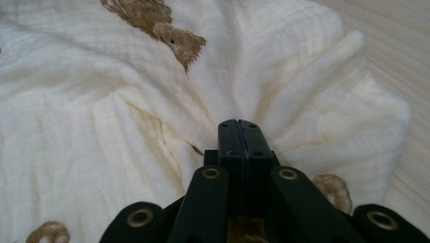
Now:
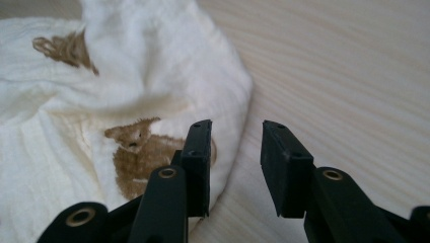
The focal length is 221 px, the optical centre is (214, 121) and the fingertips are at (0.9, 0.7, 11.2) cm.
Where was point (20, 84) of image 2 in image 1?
[97, 58]
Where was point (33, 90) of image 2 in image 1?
[112, 72]
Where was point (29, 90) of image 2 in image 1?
[107, 71]
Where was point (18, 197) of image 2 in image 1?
[90, 203]
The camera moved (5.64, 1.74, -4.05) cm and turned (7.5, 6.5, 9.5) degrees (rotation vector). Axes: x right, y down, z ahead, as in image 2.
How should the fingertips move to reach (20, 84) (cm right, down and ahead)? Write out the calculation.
Match in image 1: (97, 58)
Lens distortion: small
Without the rotation = (97, 58) rotated by (-7.5, -6.5, -9.5) degrees = (59, 108)
Parallax in x = 59 - 20 = 39 px
Pixels from centre = 59 - 214 = -155 px
Depth = (focal length · move right - pixels from centre · move ahead) / parallax = (221 · 5.64 - (-155) · (-4.05)) / 39 = (1246.44 - 627.75) / 39 = 618.69 / 39 = 15.9 cm
Right of the camera = (x - centre x) · depth / focal length = (20 - 214) · 15.9 / 221 = -14.0 cm
Down from the camera = (y - centre y) · depth / focal length = (84 - 121) · 15.9 / 221 = -2.7 cm
From the fingertips = (right, down, depth) - fingertips = (-14.0, -2.7, 15.9) - (0.9, 0.7, 11.2) = (-14.9, -3.4, 4.7) cm
Between the fingers? no
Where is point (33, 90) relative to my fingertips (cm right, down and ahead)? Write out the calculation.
Match in image 1: (112, 72)
Lens distortion: small
Without the rotation = (112, 72) rotated by (-7.5, -6.5, -9.5) degrees = (77, 120)
Parallax in x = 77 - 33 = 44 px
Pixels from centre = 77 - 214 = -137 px
Depth = (focal length · move right - pixels from centre · move ahead) / parallax = (221 · 5.64 - (-137) · (-4.05)) / 44 = (1246.44 - 554.85) / 44 = 691.59 / 44 = 15.7 cm
Right of the camera ≈ -13.0 cm
Down from the camera ≈ -2.2 cm
From the fingertips = (right, down, depth) - fingertips = (-13.0, -2.2, 15.7) - (0.9, 0.7, 11.2) = (-13.9, -2.9, 4.5) cm
Between the fingers? no
